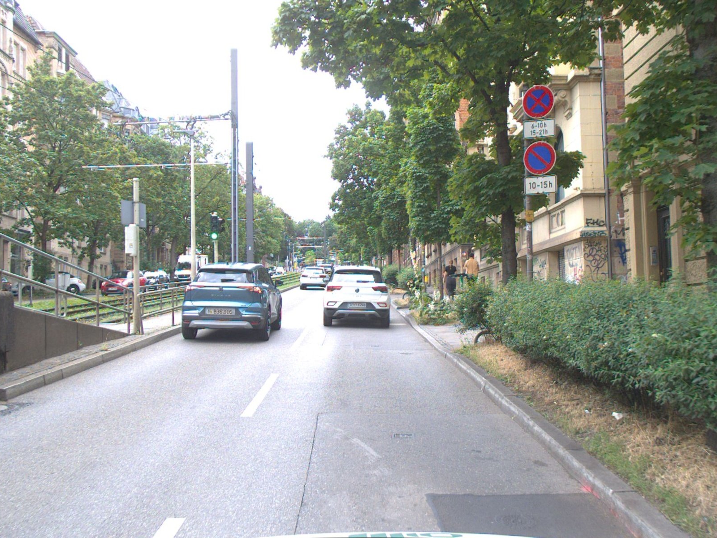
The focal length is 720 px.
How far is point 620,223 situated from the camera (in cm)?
1692

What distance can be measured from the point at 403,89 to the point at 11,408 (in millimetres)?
7837

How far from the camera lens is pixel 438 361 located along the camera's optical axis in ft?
40.0

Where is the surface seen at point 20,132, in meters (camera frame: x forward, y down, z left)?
(43.92, -7.84, 20.37)

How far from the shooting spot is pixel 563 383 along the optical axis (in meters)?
7.97

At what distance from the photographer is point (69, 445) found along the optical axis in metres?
6.27

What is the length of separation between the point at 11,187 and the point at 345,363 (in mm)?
32646

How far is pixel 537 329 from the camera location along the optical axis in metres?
7.34

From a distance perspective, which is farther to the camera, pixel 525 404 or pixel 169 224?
pixel 169 224

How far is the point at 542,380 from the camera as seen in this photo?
27.5 feet

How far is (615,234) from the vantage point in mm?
16849

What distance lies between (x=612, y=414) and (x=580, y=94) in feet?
40.5

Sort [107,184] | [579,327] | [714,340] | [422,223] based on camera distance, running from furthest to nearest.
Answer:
[107,184], [422,223], [579,327], [714,340]

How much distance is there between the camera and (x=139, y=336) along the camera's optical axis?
1430 centimetres

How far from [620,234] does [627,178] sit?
12579 mm

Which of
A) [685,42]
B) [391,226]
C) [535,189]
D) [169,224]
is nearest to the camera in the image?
[685,42]

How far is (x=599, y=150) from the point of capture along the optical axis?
1697cm

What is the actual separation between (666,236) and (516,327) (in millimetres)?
5660

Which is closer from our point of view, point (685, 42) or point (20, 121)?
point (685, 42)

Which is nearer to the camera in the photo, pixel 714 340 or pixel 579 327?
pixel 714 340

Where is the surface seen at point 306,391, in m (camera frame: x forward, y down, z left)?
(9.09, 1.46, 0.65)

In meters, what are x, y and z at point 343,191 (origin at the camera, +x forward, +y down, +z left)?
(45.31, -4.61, 0.90)

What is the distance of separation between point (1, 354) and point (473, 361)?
646cm
